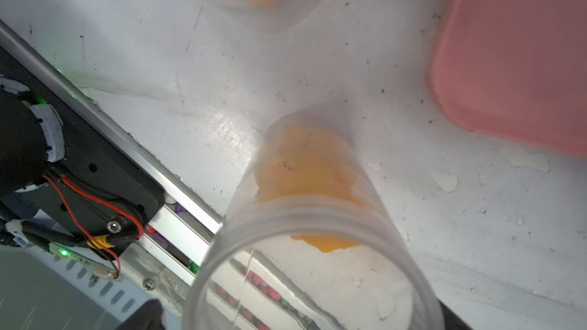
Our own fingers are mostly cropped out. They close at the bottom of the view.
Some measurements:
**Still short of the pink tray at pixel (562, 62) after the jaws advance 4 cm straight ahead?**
Yes.

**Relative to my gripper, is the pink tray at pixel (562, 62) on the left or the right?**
right

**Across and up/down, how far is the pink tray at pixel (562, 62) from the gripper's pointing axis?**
Right: 15.0 cm, up: 6.1 cm.

